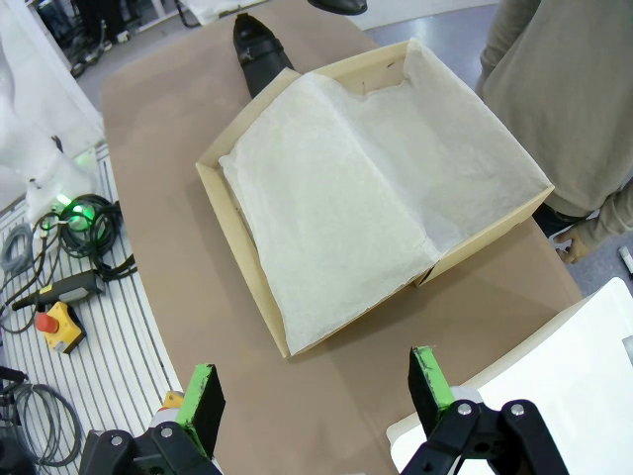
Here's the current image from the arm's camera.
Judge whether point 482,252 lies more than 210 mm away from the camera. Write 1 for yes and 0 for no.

1

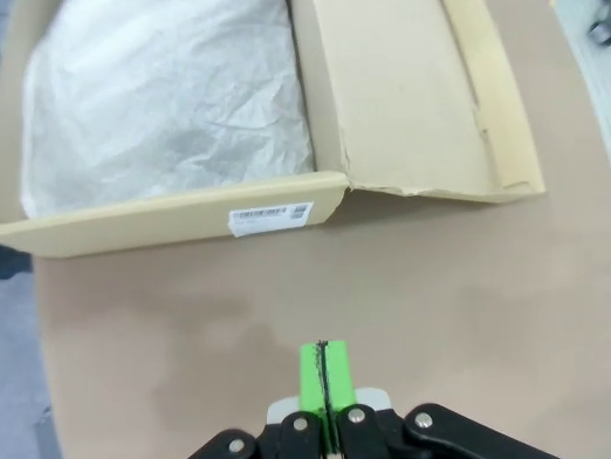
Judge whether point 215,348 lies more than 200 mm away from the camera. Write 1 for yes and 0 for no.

1

